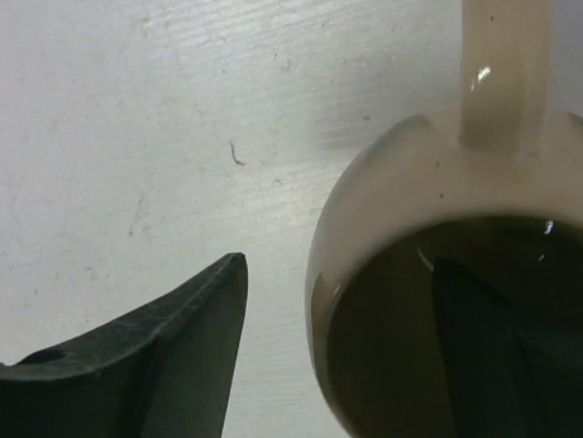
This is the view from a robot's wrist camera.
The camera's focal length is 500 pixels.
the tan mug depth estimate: 9.3 centimeters
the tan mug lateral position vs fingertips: 3.2 centimeters right
